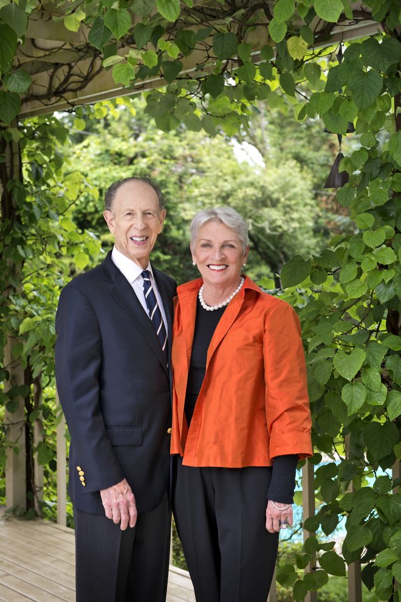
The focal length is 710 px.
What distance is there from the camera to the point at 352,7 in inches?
87.8

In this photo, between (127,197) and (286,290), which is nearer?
(127,197)

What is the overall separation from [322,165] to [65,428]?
1126 centimetres

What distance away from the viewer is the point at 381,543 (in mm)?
1892

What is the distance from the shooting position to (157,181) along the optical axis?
12.1 metres

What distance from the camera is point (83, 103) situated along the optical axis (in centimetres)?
335

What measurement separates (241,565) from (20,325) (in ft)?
5.83

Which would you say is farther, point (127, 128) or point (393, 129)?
point (127, 128)

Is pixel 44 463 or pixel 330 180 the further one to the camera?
pixel 44 463

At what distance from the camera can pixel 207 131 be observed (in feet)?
9.95

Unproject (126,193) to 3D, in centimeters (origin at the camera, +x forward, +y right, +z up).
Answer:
(183, -19, 28)

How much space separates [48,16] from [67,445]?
279 centimetres

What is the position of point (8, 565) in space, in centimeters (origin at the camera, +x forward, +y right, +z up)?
(288, -78, -108)

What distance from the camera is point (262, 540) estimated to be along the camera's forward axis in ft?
5.74

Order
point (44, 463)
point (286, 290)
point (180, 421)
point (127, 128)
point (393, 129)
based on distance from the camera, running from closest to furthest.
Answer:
point (180, 421), point (393, 129), point (286, 290), point (44, 463), point (127, 128)

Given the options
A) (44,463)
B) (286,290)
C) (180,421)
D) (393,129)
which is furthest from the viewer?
(44,463)

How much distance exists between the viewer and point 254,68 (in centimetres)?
242

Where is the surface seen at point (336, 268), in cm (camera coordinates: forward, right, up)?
(230, 44, 11)

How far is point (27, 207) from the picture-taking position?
339 cm

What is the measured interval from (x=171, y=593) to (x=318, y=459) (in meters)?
0.86

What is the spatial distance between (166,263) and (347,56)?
1022cm

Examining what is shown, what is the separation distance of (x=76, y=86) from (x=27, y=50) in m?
0.35

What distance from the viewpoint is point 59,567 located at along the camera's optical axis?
287 centimetres
